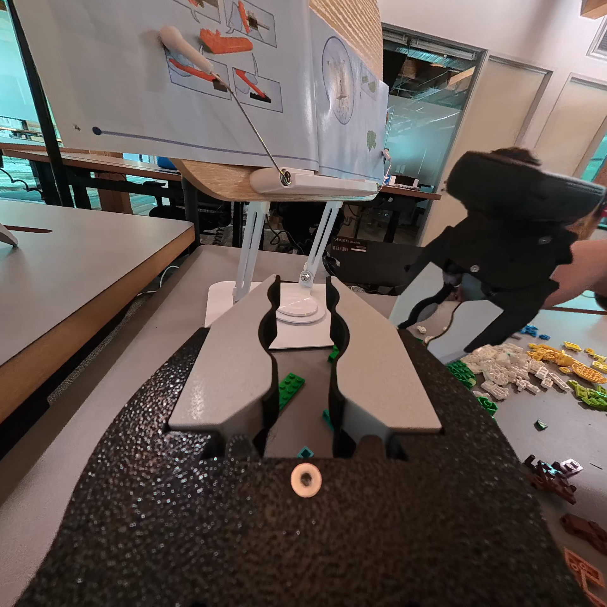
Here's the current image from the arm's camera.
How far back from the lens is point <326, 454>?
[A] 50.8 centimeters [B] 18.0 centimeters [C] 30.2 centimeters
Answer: B
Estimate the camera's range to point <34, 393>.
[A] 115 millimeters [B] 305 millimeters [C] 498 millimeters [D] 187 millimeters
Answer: D
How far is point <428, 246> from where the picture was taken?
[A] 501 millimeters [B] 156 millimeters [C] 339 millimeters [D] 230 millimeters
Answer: D
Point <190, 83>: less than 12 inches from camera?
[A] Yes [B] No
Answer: A
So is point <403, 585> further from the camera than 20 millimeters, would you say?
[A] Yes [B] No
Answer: A
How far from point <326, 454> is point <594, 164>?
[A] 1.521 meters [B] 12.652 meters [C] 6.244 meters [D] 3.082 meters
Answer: C
